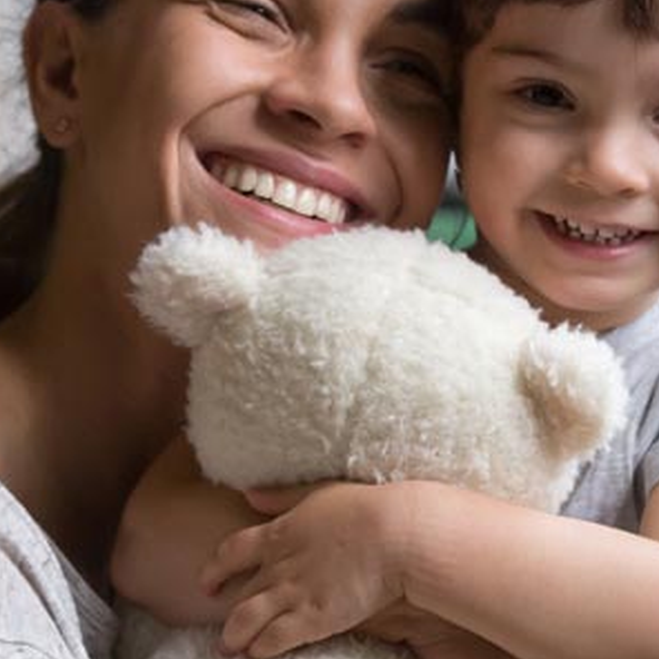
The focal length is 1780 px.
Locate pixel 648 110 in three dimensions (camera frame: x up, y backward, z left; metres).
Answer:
(0.11, -0.86, -0.15)

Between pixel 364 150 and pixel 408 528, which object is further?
pixel 364 150

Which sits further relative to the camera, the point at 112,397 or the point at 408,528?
the point at 112,397

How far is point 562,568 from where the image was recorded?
0.73m

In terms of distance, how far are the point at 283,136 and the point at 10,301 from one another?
32 cm

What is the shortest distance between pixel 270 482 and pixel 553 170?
21 centimetres

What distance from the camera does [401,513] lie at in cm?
73

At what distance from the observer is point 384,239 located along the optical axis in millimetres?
795

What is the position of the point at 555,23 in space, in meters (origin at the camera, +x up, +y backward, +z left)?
(0.15, -0.85, -0.11)

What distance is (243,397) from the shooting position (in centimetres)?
76

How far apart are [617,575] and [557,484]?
0.17 ft

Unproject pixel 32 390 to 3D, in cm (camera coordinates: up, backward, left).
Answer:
(-3, -98, 16)

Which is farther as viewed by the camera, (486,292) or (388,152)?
(388,152)

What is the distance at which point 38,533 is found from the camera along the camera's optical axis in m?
0.83

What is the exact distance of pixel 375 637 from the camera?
0.78 metres

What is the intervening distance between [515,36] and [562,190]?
80 millimetres

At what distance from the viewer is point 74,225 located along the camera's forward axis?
102cm

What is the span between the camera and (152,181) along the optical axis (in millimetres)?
924

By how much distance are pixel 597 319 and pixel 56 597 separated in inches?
11.8

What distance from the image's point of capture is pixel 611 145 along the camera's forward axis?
840 mm

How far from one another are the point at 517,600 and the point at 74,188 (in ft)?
1.40
